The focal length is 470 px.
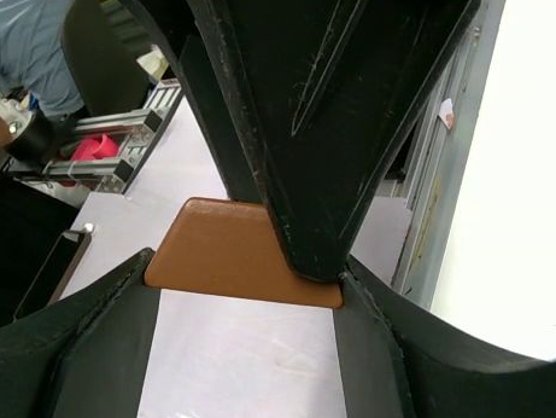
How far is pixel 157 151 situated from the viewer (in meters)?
0.81

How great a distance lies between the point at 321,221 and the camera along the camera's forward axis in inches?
4.50

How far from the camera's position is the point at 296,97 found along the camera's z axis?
4.26 inches

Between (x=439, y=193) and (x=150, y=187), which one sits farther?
(x=150, y=187)

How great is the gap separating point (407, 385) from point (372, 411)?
2.5 centimetres

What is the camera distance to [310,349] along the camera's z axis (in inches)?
17.60

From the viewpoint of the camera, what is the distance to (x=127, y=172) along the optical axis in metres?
0.81

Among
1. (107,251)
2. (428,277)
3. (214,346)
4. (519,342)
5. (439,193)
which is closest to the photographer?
(519,342)

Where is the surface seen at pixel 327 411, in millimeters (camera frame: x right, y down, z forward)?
(42, 173, 406)

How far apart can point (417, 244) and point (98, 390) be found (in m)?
0.40

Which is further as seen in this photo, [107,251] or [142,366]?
[107,251]

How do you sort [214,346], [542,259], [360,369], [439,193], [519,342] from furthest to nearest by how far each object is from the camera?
[214,346]
[439,193]
[542,259]
[519,342]
[360,369]

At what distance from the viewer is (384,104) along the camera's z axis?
114 mm

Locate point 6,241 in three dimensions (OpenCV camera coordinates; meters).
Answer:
(-0.503, 0.059, 0.859)

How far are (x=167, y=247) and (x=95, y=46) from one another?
1567mm

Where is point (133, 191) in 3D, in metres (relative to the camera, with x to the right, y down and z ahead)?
(-0.241, -0.029, 0.781)

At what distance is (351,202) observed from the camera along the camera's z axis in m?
0.12

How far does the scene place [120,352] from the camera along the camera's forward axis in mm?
100

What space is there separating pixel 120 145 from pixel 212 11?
85.6cm

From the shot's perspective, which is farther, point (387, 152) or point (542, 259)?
point (542, 259)

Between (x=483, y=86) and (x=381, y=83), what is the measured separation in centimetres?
45.4

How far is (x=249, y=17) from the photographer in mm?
103

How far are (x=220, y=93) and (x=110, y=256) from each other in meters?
0.62
